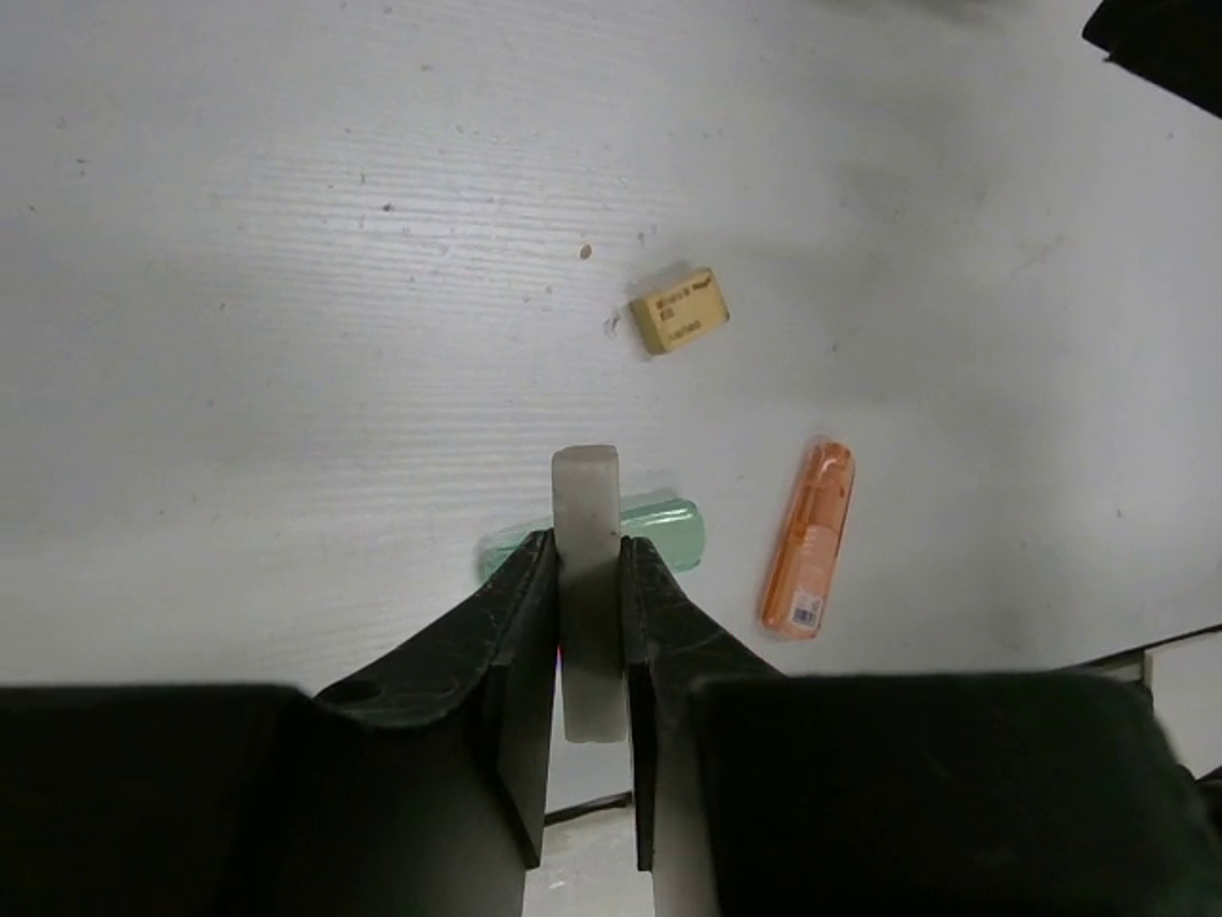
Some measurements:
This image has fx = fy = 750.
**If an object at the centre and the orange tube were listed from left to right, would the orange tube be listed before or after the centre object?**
After.

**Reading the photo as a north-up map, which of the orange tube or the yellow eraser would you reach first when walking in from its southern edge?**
The orange tube.

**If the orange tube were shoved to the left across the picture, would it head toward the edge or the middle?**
The middle.

